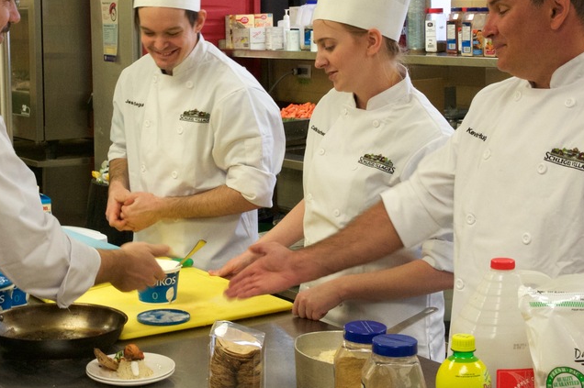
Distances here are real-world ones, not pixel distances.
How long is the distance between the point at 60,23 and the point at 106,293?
12.4 feet

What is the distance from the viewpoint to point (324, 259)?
6.94ft

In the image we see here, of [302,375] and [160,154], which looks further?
[160,154]

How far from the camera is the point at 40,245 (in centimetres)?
166

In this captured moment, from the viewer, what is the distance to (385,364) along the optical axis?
117 centimetres

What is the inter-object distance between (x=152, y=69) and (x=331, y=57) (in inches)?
37.6

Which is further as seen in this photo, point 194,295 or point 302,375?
point 194,295

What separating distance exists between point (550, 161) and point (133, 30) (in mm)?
3765

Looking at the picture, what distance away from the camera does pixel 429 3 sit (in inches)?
175

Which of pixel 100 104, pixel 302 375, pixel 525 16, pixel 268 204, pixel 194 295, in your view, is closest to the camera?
pixel 302 375

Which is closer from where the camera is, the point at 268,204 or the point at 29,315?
the point at 29,315

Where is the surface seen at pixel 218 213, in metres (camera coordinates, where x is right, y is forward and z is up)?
(-0.21, 2.72, -0.06)

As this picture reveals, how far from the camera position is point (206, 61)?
2939 mm

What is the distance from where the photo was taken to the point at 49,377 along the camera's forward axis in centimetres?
173

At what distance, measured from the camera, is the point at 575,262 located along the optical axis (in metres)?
1.79

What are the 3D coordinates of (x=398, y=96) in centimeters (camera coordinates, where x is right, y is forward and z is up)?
(26, 232, 23)

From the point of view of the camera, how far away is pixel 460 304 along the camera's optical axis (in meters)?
1.99

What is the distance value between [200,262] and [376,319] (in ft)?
2.48

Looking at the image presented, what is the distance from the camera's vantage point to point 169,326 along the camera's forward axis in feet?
6.61

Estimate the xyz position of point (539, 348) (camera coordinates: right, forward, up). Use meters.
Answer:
(0.29, 1.15, -0.18)

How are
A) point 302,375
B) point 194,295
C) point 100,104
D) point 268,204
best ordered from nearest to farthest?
1. point 302,375
2. point 194,295
3. point 268,204
4. point 100,104

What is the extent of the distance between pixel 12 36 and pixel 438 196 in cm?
437

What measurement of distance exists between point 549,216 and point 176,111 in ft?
4.66
